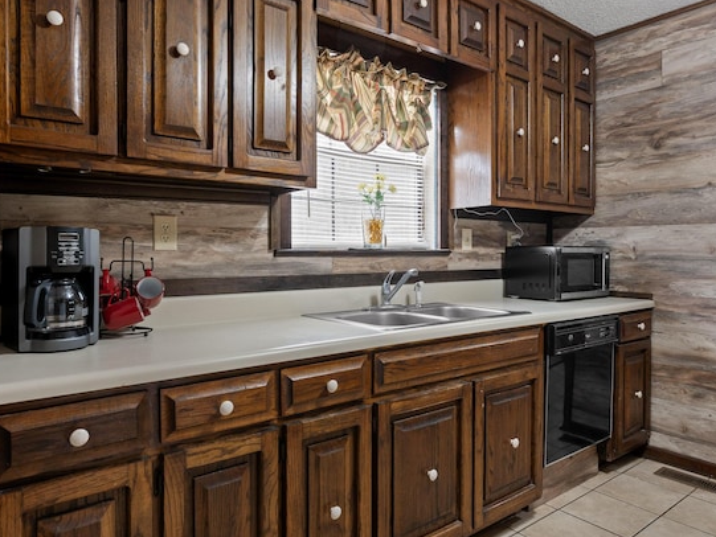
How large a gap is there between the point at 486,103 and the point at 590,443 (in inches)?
68.6

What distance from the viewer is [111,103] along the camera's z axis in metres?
1.40

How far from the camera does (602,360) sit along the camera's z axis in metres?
2.51

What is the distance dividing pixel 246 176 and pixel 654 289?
2392 mm

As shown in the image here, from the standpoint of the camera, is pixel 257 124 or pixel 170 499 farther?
pixel 257 124

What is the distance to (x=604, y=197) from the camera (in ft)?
10.1

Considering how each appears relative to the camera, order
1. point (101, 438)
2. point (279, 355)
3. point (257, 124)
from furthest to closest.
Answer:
point (257, 124)
point (279, 355)
point (101, 438)

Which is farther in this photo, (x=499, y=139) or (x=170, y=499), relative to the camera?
(x=499, y=139)

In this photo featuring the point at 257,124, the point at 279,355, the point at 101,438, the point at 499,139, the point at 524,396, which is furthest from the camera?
the point at 499,139

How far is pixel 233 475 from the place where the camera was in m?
1.32

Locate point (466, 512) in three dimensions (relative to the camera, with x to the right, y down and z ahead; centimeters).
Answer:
(41, 91, 190)

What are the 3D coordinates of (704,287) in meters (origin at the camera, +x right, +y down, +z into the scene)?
(1.82, 0.10, 2.66)

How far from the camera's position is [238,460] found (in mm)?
1332

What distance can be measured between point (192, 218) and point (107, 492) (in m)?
1.01

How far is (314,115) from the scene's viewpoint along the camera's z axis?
5.95ft

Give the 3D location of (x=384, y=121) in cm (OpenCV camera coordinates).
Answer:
(13, -72, 250)

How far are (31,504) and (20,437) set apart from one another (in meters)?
0.15

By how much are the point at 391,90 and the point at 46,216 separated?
1604mm

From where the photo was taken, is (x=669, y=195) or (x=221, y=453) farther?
(x=669, y=195)

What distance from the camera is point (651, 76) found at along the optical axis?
112 inches

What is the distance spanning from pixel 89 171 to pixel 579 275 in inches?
95.3

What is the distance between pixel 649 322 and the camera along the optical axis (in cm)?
282

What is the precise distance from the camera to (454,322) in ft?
6.20
